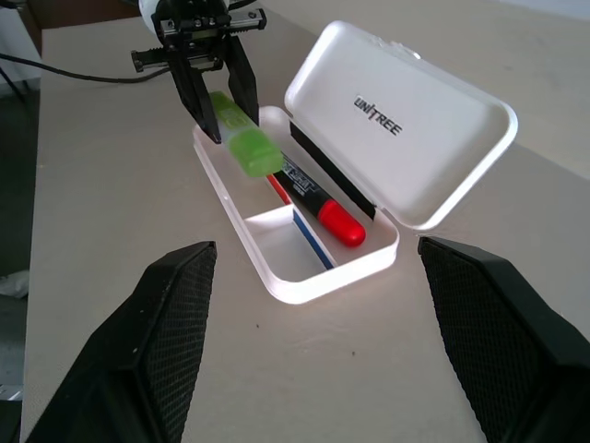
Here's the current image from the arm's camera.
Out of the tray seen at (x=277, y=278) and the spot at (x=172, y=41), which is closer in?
The tray seen at (x=277, y=278).
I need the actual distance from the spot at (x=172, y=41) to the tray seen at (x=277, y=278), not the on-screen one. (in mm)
179 millimeters.
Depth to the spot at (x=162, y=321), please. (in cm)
6.4 centimeters.
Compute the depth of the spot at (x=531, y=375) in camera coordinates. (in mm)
59 millimeters.
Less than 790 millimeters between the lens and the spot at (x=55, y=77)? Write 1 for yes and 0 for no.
1
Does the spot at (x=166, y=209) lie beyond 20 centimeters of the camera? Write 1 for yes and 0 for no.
1
